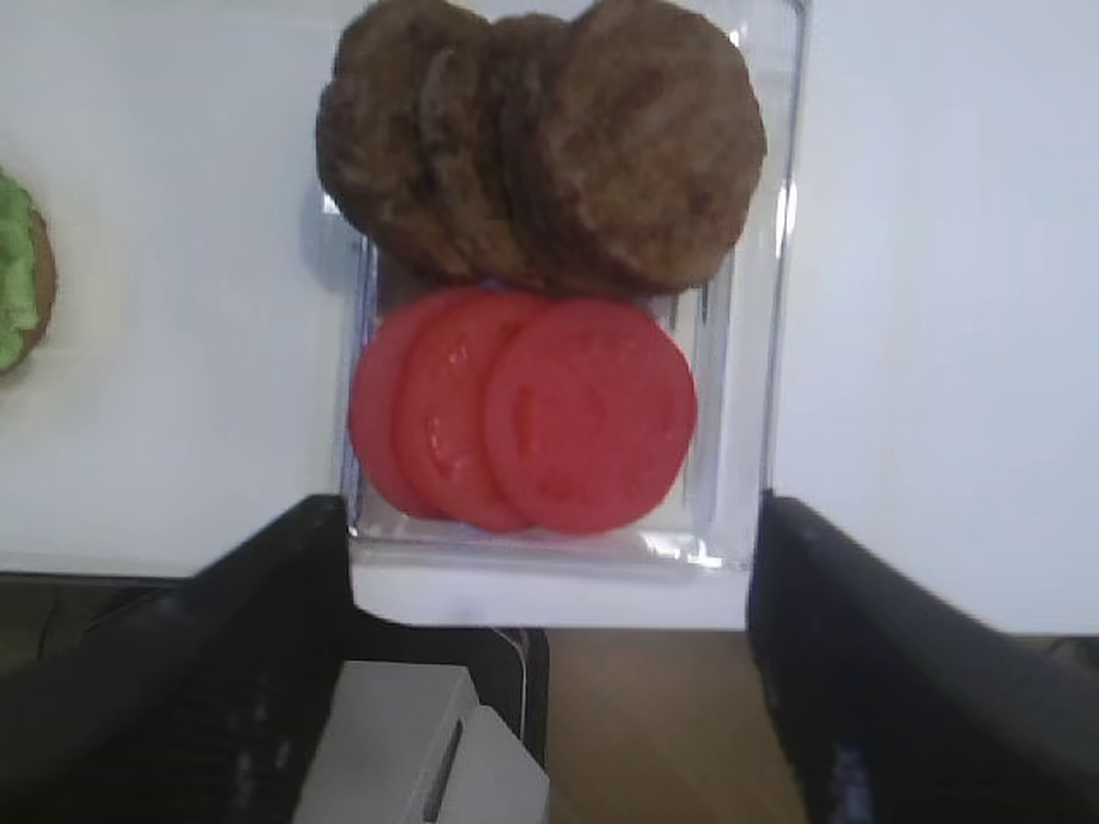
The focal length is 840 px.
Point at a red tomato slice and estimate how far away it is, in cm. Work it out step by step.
Pixel: (589, 395)
Edges: (590, 301), (590, 533)
Size in pixels = 533 - 301 = 232 px
Actual size: about 7.7 cm
Depth = focal length * actual size / size in pixels = 840 * 7.7 / 232 = 27.9 cm
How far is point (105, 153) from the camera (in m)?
0.303
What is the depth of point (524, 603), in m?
0.306
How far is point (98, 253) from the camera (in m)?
0.302
